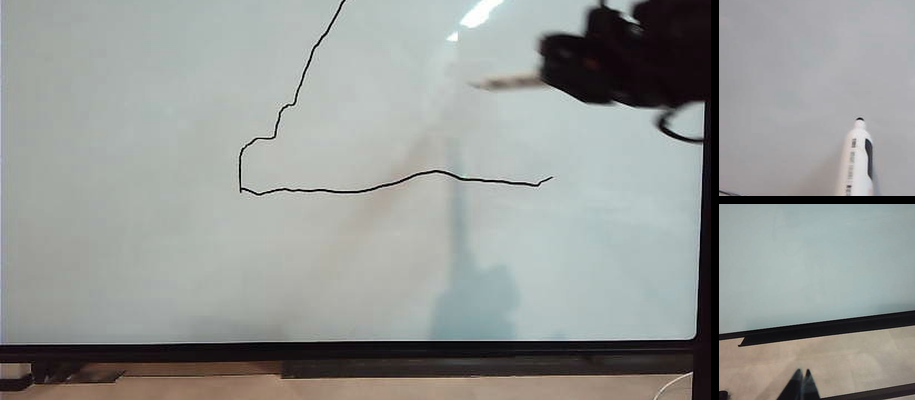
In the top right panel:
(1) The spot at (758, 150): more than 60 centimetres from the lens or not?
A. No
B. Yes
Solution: A
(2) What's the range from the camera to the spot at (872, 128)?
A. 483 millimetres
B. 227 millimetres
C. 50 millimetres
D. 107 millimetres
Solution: B
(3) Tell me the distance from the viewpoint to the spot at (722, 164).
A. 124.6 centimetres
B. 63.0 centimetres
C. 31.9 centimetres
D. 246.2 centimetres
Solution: C
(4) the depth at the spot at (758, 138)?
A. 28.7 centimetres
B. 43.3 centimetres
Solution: A
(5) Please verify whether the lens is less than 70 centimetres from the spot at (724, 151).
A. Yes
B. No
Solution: A
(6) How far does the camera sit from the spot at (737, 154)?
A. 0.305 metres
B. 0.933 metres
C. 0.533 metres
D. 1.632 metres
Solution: A
